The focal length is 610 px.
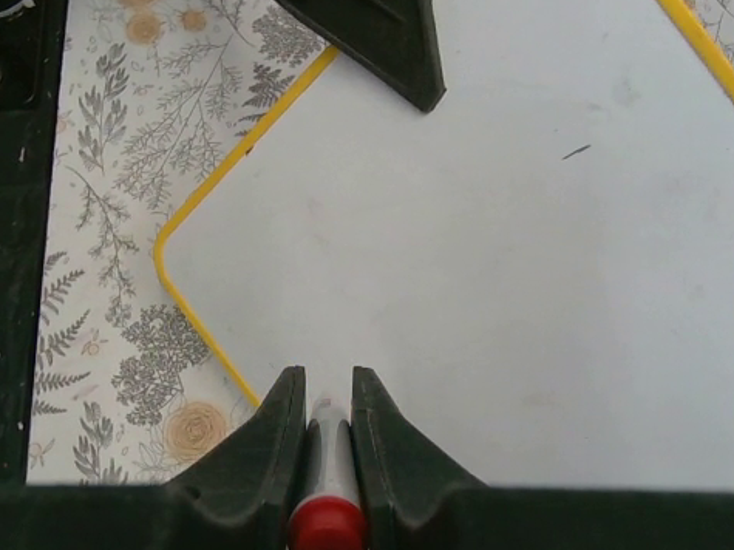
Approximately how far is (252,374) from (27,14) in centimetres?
35.3

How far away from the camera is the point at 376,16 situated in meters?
0.251

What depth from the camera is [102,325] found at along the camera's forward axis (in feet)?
1.320

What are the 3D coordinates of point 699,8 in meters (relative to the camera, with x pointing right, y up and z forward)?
(0.275, 0.221, 0.523)

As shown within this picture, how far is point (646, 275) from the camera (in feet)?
0.802

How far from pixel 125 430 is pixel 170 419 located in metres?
0.029

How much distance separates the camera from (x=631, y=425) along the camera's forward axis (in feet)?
0.842

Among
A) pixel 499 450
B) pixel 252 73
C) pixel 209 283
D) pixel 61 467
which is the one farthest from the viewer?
pixel 252 73

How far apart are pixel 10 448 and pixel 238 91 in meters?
0.299

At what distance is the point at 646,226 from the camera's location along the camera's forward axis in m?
0.241

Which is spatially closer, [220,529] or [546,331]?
[220,529]

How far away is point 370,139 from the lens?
0.277m

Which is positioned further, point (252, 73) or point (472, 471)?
point (252, 73)

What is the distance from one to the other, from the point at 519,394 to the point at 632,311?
0.198 ft

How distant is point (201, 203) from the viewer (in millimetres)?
322

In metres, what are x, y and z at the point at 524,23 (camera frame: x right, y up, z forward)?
(0.061, 0.097, 0.242)

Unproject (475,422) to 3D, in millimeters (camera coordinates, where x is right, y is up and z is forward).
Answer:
(50, -69, 284)

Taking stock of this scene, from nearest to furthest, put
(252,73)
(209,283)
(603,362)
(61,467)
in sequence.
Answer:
(603,362) → (209,283) → (61,467) → (252,73)

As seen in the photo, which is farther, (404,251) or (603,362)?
(404,251)

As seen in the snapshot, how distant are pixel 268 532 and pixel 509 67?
22.6 cm

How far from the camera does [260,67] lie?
47.4cm

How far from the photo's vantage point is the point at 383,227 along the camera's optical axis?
0.931 feet

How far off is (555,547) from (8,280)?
0.459 m
